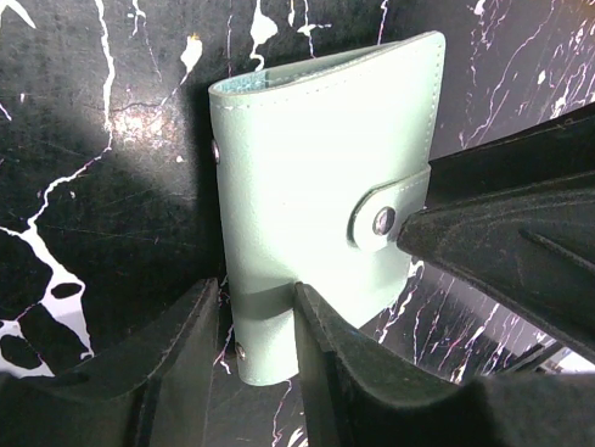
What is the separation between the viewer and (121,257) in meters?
0.122

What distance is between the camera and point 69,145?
10.1 cm

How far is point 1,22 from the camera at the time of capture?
8.3 cm

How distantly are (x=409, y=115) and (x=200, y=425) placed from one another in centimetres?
10.6

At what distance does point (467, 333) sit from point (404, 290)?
0.407ft

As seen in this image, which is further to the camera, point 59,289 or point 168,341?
point 59,289

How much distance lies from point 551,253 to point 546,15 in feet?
0.401

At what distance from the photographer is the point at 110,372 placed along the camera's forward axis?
0.073 m

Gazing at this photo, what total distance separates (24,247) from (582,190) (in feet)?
0.469

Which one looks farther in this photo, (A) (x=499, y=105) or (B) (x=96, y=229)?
(A) (x=499, y=105)

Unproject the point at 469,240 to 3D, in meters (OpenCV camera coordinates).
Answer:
(0.052, 0.005, 0.151)

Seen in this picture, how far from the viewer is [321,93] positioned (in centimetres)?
11.8

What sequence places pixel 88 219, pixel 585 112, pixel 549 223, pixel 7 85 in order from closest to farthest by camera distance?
pixel 7 85, pixel 88 219, pixel 549 223, pixel 585 112

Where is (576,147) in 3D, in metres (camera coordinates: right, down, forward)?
(0.095, -0.026, 0.169)

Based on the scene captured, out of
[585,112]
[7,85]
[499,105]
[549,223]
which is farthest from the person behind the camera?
[499,105]

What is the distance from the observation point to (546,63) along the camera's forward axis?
0.232 meters

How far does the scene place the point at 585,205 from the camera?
136 millimetres

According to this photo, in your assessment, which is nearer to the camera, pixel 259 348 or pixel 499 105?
pixel 259 348

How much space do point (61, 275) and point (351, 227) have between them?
8.6 cm

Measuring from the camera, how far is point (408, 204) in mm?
169

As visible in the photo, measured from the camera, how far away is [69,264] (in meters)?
0.113

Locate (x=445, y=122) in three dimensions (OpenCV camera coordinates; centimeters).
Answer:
(5.9, -4.0, 19.7)

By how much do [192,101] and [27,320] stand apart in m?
0.068
